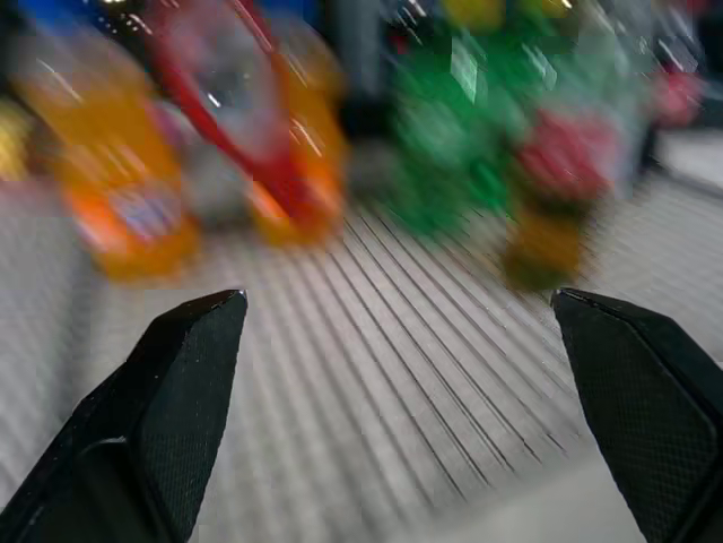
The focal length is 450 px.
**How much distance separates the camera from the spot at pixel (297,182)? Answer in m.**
~0.273 meters

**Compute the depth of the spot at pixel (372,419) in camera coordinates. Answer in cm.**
~19.7 centimeters

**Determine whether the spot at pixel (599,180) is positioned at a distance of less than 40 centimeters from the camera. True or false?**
true

